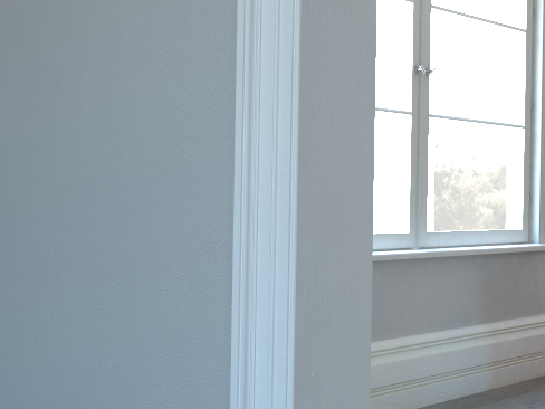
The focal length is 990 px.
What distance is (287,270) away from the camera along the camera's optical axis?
5.89ft

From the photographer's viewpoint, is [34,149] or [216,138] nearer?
[216,138]

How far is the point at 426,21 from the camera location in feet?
16.4

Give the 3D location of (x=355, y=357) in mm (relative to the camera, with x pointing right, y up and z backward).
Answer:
(161, -295, -1916)

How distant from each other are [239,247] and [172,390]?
1.26ft

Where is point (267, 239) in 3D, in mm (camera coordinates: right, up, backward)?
(-9, -65, -1822)

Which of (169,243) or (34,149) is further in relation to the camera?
(34,149)

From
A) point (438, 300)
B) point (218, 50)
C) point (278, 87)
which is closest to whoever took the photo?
point (278, 87)

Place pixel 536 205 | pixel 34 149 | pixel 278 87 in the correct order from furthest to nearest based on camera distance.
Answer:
pixel 536 205 > pixel 34 149 > pixel 278 87

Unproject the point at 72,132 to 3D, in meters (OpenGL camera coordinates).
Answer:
(-0.46, 0.17, -2.28)

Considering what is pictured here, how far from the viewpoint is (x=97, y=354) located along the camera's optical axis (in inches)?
87.0

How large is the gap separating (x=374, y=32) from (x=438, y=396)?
3.39m

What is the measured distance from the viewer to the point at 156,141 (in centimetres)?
207

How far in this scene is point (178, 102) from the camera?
2.03 metres

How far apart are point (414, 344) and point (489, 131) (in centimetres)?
2140

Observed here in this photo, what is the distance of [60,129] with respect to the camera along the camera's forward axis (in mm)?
2311

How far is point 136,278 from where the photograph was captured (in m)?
2.12

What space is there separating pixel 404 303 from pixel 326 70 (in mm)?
3147

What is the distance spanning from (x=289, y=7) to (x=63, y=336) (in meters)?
0.98

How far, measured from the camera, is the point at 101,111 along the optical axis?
7.24 ft

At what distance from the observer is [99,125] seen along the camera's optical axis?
221 cm

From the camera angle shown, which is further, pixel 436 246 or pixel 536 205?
pixel 536 205

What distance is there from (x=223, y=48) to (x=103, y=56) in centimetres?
39
